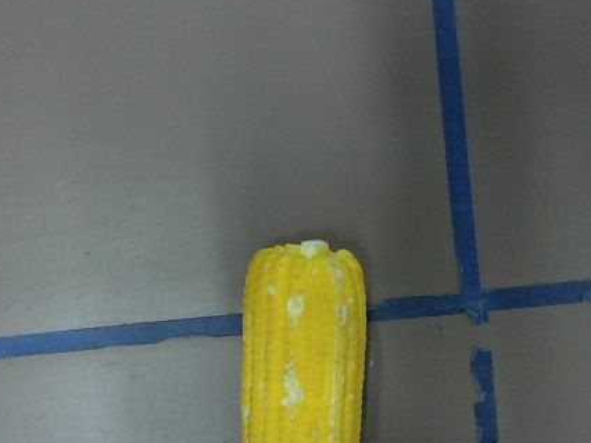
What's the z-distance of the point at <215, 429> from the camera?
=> 29.7 centimetres
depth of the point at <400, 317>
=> 29.9 centimetres
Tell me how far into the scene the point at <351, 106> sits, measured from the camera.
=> 29.8 centimetres
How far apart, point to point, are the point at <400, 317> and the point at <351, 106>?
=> 9.9 centimetres
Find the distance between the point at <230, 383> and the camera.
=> 29.7 centimetres
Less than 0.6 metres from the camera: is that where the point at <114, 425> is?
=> Yes
